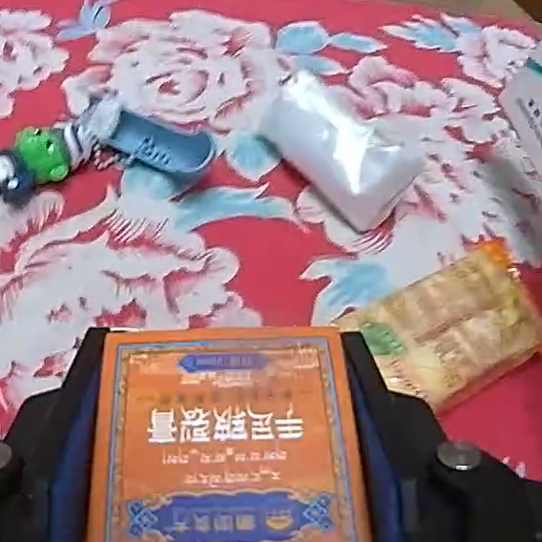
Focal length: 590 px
If this photo were rotated 90 degrees counterclockwise, would the snack pack end up nearer the bottom or top?
top
To set a cup down as far from the snack pack as possible, which side of the image should it go on, left or right?
left
Moving your eyes downward from the top of the picture, which do you hit first: the snack pack or the white pouch?
the white pouch
